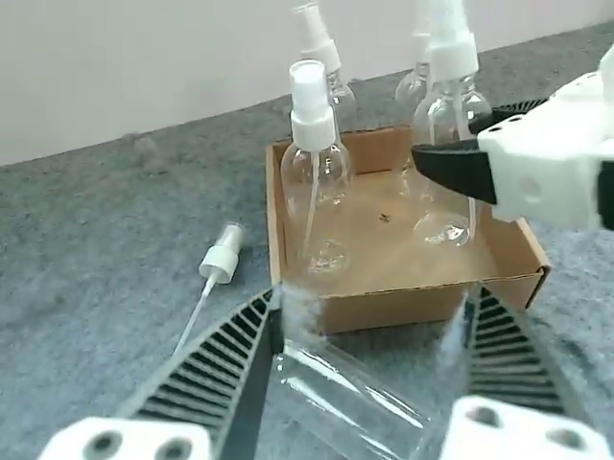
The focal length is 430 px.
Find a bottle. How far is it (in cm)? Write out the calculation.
Pixel: (317, 167)
Opposite edges: (281, 167), (350, 167)
Span in the image = 350 − 281 = 69 px
Real span ≈ 3.9 cm
Depth = focal length × real span ÷ span in the image = 430 × 3.9 ÷ 69 = 24.3 cm
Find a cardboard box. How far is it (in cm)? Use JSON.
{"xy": [413, 278], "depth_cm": 28.5}
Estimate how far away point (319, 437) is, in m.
0.222
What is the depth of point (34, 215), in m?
0.362
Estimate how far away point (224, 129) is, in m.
0.428
